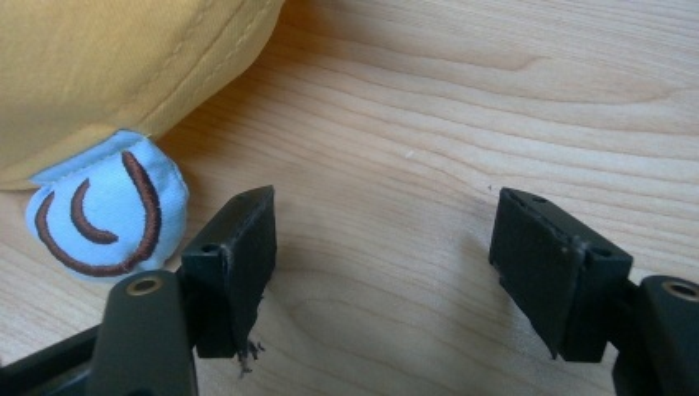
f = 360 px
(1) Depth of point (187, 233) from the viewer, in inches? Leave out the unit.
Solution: 4.4
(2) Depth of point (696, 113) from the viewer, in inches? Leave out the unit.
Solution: 5.4
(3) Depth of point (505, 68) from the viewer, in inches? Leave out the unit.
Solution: 5.9
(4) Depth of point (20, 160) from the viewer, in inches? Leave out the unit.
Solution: 3.6
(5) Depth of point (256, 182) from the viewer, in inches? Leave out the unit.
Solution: 4.8
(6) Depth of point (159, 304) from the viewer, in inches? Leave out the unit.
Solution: 2.3
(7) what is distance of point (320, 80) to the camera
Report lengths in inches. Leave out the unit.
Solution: 5.7
